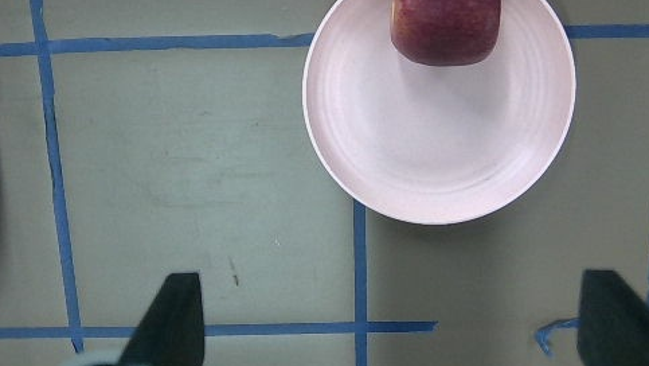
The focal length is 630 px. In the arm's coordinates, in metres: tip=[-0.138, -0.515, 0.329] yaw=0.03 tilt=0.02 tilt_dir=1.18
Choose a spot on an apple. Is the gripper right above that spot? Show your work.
Apple: pixel (445, 22)
Going straight down, the gripper lands at: (365, 108)
Offset right in the image ~ 0.048 m
Offset up in the image ~ 0.064 m
Image right, in the arm's axes = (cos(yaw), sin(yaw)) = (cos(0.03), sin(0.03)) = (1.000, 0.030)
Image up, in the arm's axes = (-sin(yaw), cos(yaw)) = (-0.030, 1.000)
Move = offset right * image right + offset up * image up = 0.048 * (1.000, 0.030) + 0.064 * (-0.030, 1.000) = (0.046, 0.065) m
Target = tip + move = (-0.138, -0.515) + (0.046, 0.065) = (-0.092, -0.450) m
Distance to move = sqrt(0.046**2 + 0.065**2) = 0.080 m
Lined up (within 0.02 m)? 0.080 >= 0.02, so no
